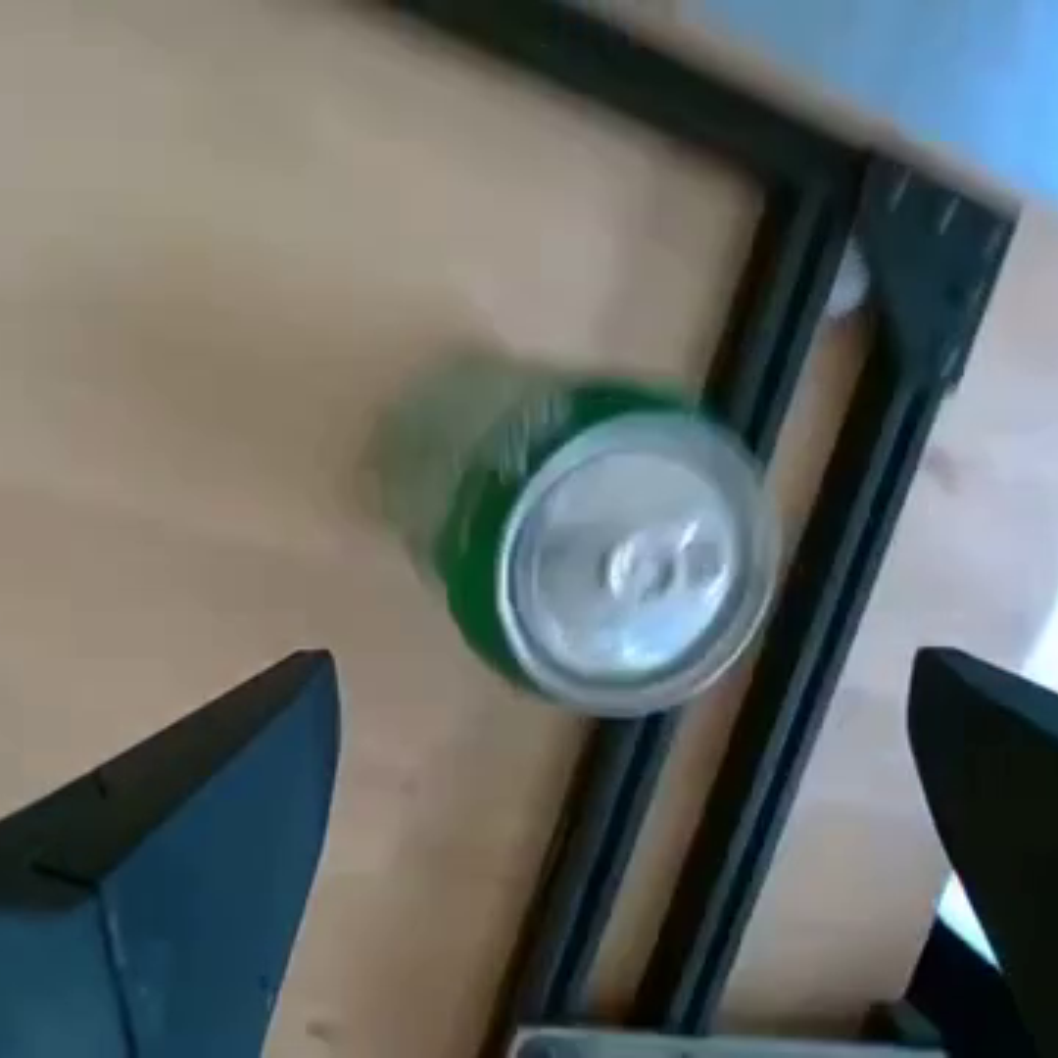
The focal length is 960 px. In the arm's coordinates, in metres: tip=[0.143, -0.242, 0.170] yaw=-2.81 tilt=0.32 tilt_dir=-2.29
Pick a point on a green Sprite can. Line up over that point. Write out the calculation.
Green Sprite can: pixel (577, 509)
Spot straight below the gripper: (503, 566)
Gap right in the picture ~ 0.014 m
Gap up in the picture ~ 0.009 m
Picture right, in the arm's axes = (cos(yaw), sin(yaw)) = (cos(-2.81), sin(-2.81)) = (-0.946, -0.326)
Picture up, in the arm's axes = (-sin(yaw), cos(yaw)) = (0.326, -0.946)
Move = gap right * picture right + gap up * picture up = 0.014 * (-0.946, -0.326) + 0.009 * (0.326, -0.946) = (-0.010, -0.013) m
New position = tip + move = (0.143, -0.242) + (-0.010, -0.013) = (0.133, -0.255) m
Distance to move = sqrt((-0.010)**2 + (-0.013)**2) = 0.016 m
Lined up before moving (within 0.02 m)? 0.016 < 0.02, so yes
